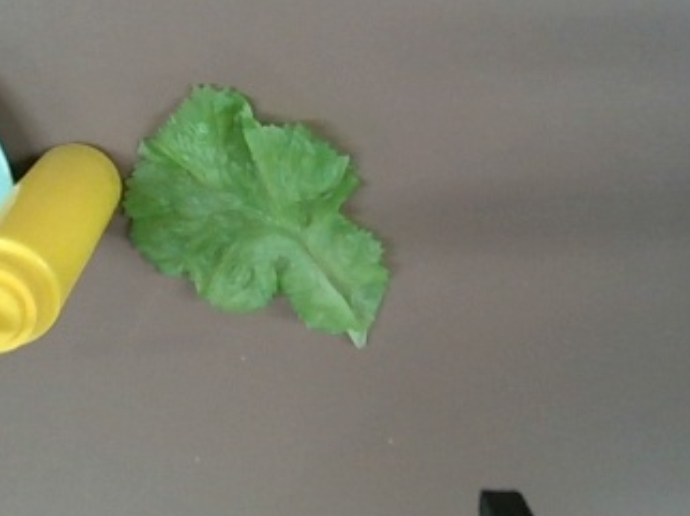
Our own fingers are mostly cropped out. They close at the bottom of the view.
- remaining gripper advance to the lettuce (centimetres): 29
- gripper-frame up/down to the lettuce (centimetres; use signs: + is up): 2
